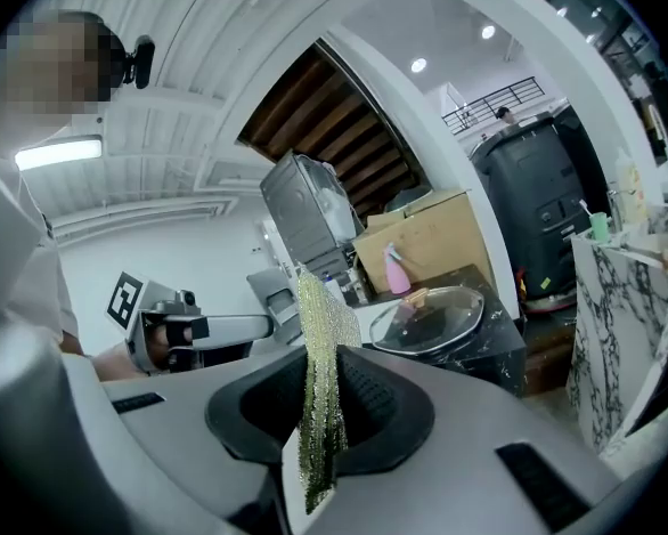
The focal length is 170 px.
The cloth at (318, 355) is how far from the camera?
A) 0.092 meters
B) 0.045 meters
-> A) 0.092 meters
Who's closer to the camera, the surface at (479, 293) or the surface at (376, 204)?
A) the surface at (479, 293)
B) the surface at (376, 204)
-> A) the surface at (479, 293)
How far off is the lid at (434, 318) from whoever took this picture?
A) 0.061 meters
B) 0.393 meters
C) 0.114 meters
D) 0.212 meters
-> B) 0.393 meters
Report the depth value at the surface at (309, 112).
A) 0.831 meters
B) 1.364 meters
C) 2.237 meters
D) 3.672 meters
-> B) 1.364 meters
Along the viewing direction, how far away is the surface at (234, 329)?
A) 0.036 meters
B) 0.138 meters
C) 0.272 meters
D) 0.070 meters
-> B) 0.138 meters
